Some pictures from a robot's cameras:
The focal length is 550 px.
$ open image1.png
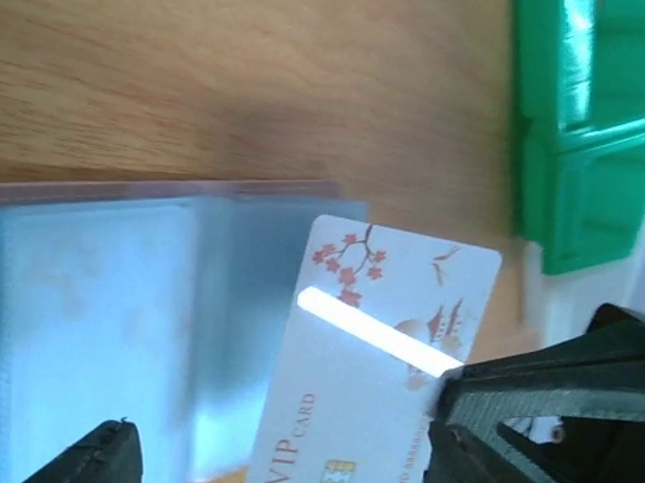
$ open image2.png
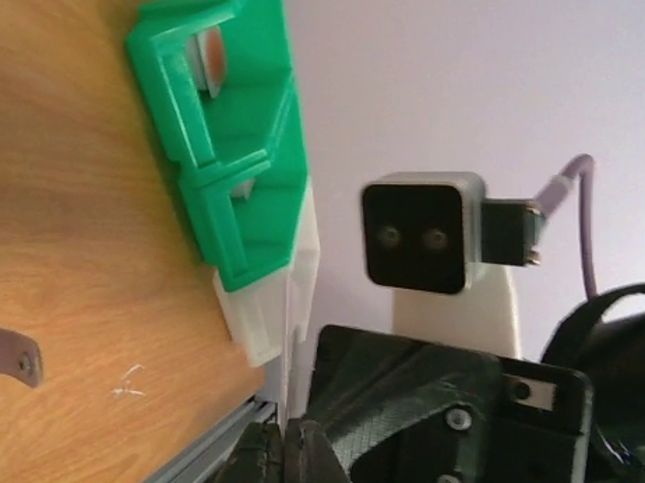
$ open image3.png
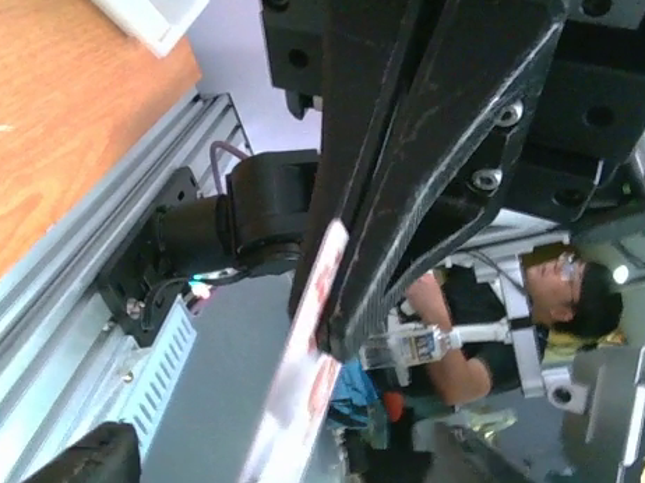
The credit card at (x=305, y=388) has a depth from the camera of 96 millimeters.
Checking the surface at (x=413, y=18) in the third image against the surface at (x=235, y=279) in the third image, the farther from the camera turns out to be the surface at (x=235, y=279) in the third image.
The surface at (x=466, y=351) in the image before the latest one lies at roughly 187 millimeters from the camera.
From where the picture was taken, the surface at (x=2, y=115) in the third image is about 316 millimeters away.
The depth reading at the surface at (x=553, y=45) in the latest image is 109 millimeters.
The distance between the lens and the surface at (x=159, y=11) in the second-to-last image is 369 millimeters.
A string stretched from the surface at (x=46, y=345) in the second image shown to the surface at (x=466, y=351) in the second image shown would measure 219 millimeters.
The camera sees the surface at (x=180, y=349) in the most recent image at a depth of 458 millimeters.
